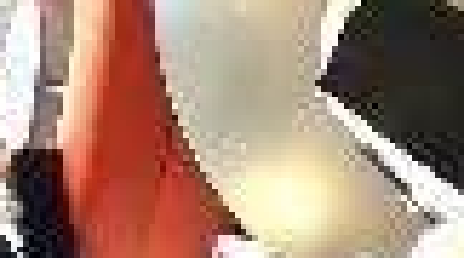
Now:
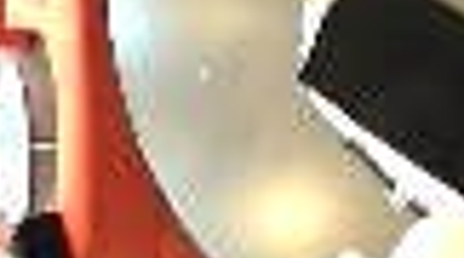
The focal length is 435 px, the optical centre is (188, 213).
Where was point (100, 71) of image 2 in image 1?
[126, 13]
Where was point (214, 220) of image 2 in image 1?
[231, 162]
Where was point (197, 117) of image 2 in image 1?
[230, 54]
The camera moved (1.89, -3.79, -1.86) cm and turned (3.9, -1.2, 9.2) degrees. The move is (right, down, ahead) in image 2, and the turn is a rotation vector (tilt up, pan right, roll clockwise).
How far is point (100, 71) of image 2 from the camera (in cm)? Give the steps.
Same point in image 1: (126, 13)
Lens distortion: too large to triangulate
Depth ≈ 104.2 cm
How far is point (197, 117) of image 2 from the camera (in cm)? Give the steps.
Same point in image 1: (230, 54)
Lens distortion: too large to triangulate
Depth ≈ 47.4 cm
